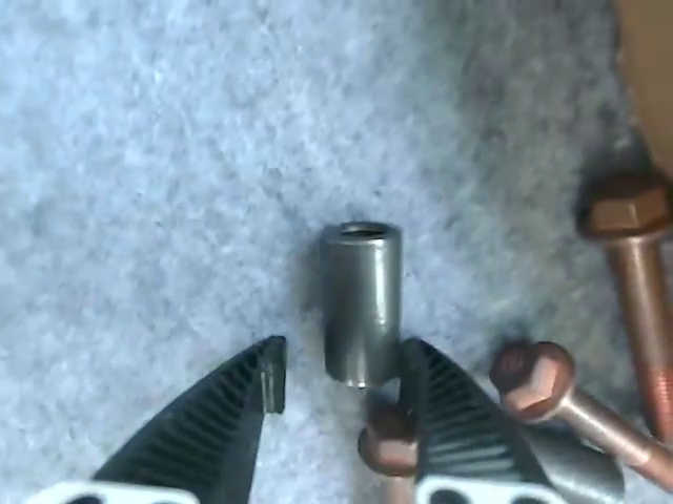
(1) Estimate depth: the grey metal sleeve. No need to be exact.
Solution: In this image, the depth of the grey metal sleeve is roughly 99 millimetres.
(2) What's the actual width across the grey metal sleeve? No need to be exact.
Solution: From the image, the width of the grey metal sleeve is estimated at 17 millimetres.
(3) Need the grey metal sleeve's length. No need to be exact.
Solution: At full length, the grey metal sleeve measures close to 37 millimetres.
